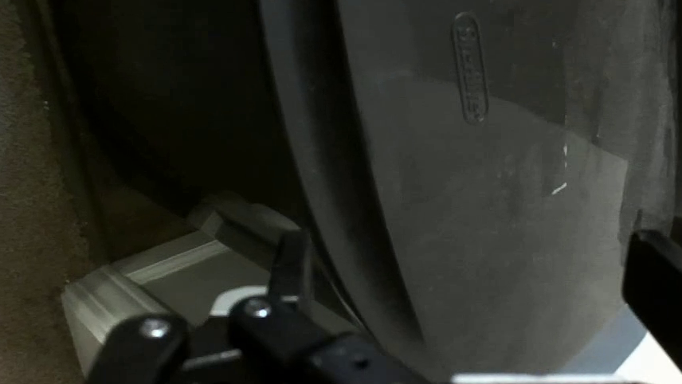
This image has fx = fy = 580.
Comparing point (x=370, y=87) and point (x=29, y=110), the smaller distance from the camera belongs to point (x=370, y=87).
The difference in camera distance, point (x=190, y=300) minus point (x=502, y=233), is 36.2 cm.
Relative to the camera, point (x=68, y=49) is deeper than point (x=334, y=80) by 46.9 cm.
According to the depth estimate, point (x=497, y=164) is 25.0 cm from the camera.
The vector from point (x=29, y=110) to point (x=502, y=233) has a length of 59.4 cm.
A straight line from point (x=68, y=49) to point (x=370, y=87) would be 58.0 cm long.
